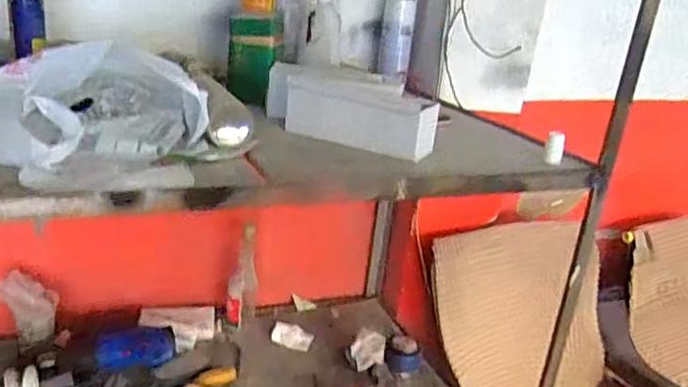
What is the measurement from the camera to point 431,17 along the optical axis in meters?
1.271

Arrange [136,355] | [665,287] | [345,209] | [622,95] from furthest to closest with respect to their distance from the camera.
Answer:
1. [665,287]
2. [345,209]
3. [136,355]
4. [622,95]

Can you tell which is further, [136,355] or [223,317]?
[223,317]

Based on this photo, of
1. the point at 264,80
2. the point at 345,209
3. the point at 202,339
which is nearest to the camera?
the point at 264,80

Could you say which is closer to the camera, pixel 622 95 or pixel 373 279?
pixel 622 95

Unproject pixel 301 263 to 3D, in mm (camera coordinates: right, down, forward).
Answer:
(-107, 177, 1510)

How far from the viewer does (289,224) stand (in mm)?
1487

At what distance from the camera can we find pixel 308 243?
4.933ft

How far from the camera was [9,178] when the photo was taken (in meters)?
0.630

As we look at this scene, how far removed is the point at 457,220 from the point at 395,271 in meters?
0.209

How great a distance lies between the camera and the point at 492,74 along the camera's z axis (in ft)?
4.570

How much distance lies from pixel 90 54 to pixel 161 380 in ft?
2.206

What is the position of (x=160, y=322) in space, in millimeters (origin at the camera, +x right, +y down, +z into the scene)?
(-392, 276, 1275)

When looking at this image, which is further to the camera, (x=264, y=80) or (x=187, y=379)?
(x=187, y=379)

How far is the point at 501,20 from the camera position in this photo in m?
1.314

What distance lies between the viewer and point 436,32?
126.7cm

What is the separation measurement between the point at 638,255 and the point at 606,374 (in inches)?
15.98

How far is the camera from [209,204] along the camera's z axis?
0.658 metres

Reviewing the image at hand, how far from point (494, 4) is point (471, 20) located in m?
0.061

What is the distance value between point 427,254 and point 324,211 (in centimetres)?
27.3

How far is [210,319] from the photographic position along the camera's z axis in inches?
52.68

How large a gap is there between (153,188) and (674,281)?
6.262ft

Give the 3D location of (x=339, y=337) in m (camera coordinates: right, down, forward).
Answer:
(-0.011, 0.332, 1.384)
